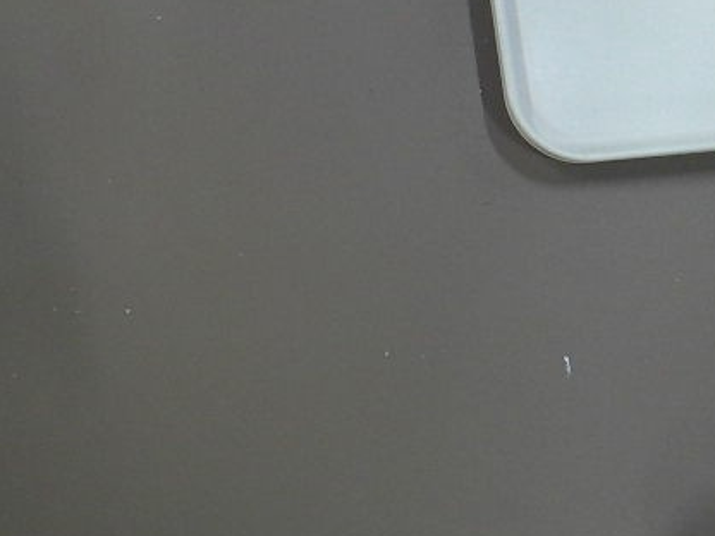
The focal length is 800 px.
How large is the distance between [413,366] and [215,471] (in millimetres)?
96

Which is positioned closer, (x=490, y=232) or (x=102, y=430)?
(x=102, y=430)

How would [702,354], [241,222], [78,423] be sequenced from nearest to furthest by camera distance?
[78,423] < [241,222] < [702,354]

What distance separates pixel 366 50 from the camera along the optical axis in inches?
14.60

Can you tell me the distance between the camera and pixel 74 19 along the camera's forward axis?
353mm

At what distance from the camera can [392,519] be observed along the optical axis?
33.7 cm

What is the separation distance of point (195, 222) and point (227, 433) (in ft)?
0.303

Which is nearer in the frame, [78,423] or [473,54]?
[78,423]

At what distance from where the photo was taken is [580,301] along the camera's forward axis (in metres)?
0.367

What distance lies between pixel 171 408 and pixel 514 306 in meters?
0.157

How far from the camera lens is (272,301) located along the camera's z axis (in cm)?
34.5

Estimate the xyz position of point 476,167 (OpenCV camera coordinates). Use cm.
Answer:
(5.4, -4.5, 37.0)

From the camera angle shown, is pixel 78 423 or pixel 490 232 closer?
pixel 78 423

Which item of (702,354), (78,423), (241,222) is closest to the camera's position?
(78,423)

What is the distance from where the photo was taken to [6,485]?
12.40 inches

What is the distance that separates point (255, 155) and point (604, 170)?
0.160m

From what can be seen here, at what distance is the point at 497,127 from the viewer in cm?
37.4

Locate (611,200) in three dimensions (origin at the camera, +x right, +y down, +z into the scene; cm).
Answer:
(11.5, -3.1, 37.7)

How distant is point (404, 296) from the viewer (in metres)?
0.354

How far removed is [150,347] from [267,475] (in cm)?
7.3

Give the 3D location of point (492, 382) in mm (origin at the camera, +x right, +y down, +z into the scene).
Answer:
(59, 50, 354)

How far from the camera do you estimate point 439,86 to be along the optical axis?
0.373m

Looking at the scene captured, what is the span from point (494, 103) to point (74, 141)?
18.9 cm
